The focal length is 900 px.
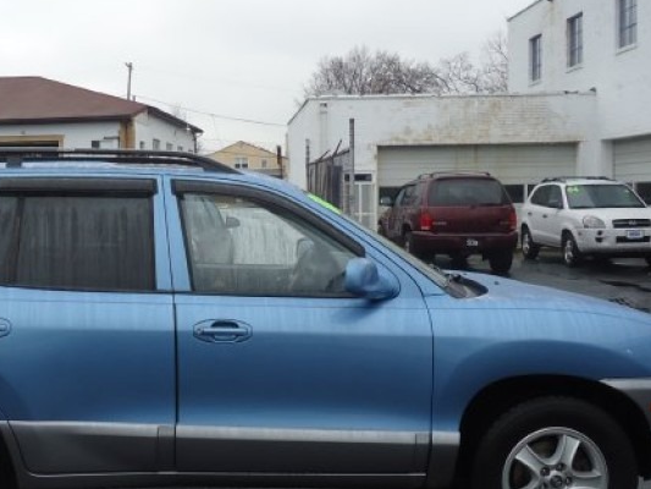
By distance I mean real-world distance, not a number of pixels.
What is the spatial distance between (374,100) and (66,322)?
20004 mm

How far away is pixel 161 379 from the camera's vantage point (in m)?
3.77

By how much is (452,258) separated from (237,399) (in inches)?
540

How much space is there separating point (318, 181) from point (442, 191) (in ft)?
35.5

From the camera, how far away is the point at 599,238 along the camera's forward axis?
56.8 ft

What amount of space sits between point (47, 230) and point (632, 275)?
47.0ft

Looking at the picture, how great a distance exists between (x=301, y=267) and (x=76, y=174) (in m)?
1.11

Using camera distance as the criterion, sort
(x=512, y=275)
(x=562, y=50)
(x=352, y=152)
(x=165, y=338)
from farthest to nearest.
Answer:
(x=562, y=50), (x=352, y=152), (x=512, y=275), (x=165, y=338)

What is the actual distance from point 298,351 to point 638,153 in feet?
65.1

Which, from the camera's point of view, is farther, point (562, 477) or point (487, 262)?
point (487, 262)

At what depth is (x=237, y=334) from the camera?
3.80m

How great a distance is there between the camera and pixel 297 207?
4104mm

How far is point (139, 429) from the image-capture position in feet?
12.3

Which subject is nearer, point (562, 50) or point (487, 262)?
point (487, 262)

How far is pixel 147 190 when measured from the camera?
4.05 metres

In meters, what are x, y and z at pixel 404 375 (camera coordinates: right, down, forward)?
(0.33, 0.56, 3.89)

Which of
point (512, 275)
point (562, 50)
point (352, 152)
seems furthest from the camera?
point (562, 50)

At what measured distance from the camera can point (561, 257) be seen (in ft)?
66.2

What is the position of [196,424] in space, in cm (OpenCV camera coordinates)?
(-55, 77, 380)

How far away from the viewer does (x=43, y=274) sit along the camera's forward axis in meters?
3.86

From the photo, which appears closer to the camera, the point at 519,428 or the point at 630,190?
the point at 519,428

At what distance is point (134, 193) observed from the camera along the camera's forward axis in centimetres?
404

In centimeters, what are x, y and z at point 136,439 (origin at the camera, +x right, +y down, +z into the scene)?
(-80, 83, 377)
